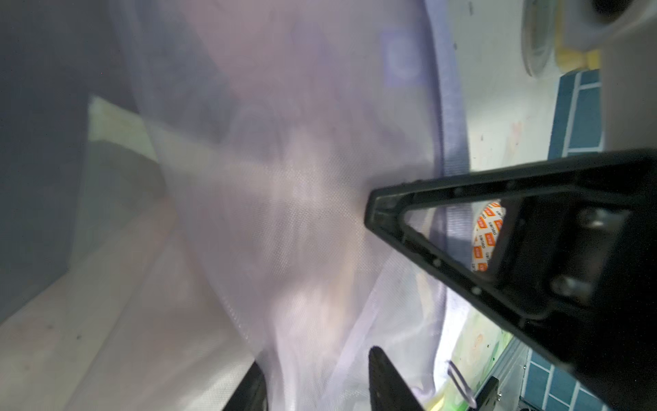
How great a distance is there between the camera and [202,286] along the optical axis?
0.099m

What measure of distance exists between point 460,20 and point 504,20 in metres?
0.086

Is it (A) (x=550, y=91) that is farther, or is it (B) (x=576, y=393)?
(B) (x=576, y=393)

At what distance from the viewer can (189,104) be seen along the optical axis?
0.265 feet

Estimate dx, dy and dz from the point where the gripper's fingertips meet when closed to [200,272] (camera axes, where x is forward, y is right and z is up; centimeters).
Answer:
(0.2, -5.2, 2.8)

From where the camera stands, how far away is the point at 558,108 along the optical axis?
406 mm

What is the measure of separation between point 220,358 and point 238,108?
0.347 ft

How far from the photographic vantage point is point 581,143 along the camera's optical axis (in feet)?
1.312

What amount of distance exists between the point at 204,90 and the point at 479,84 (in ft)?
0.744

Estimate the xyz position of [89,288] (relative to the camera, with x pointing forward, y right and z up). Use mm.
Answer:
(78, -79, -23)

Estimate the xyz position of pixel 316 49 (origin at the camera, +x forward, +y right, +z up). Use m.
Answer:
(0.093, -0.003, 0.063)

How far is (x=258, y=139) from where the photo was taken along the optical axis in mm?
91

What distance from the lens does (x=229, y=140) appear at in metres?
0.088

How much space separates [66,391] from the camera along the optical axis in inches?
3.13

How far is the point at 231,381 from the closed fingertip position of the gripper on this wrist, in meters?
0.058

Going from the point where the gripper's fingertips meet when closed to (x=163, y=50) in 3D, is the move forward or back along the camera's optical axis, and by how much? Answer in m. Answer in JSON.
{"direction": "back", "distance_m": 0.020}

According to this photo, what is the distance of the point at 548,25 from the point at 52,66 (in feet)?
1.209

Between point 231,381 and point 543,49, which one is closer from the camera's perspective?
point 231,381

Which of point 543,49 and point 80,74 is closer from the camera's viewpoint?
point 80,74

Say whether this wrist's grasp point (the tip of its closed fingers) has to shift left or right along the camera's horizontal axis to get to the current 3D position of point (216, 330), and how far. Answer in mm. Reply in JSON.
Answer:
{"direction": "left", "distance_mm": 49}

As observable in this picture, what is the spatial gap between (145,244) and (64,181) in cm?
2.8

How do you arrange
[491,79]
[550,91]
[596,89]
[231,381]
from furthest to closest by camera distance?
[596,89]
[550,91]
[491,79]
[231,381]

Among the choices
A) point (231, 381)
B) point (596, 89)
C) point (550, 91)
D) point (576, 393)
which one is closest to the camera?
point (231, 381)

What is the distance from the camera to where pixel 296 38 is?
90 millimetres

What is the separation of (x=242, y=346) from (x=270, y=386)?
0.028 m

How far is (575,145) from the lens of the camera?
406 millimetres

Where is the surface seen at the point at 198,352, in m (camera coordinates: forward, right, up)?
(0.104, -0.056, -0.058)
